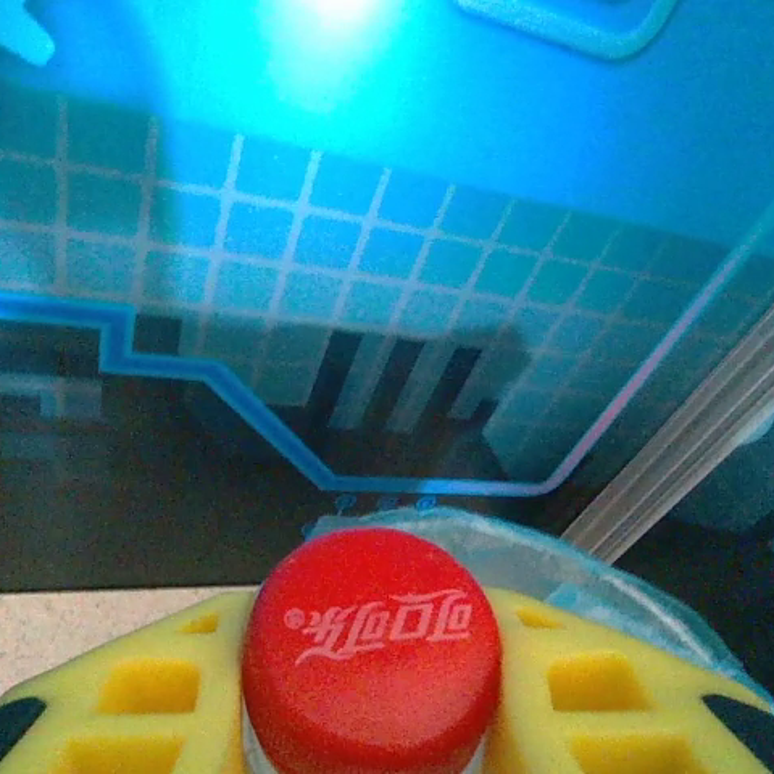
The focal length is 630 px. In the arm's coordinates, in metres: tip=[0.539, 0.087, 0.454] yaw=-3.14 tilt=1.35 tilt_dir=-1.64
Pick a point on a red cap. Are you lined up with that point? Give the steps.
Red cap: pixel (371, 645)
Going straight down, the gripper lands at: (368, 627)
Offset right in the picture ~ -0.004 m
Offset up in the picture ~ -0.012 m
Picture right, in the arm's axes = (cos(yaw), sin(yaw)) = (cos(-3.14), sin(-3.14)) = (-1.000, -0.002)
Picture up, in the arm's axes = (-sin(yaw), cos(yaw)) = (0.002, -1.000)
Move = offset right * picture right + offset up * picture up = -0.004 * (-1.000, -0.002) + (-0.012) * (0.002, -1.000) = (0.004, 0.012) m
New position = tip + move = (0.539, 0.087) + (0.004, 0.012) = (0.543, 0.099) m
Distance to move = sqrt(0.004**2 + 0.012**2) = 0.013 m
Lined up (within 0.02 m)? 0.013 < 0.02, so yes
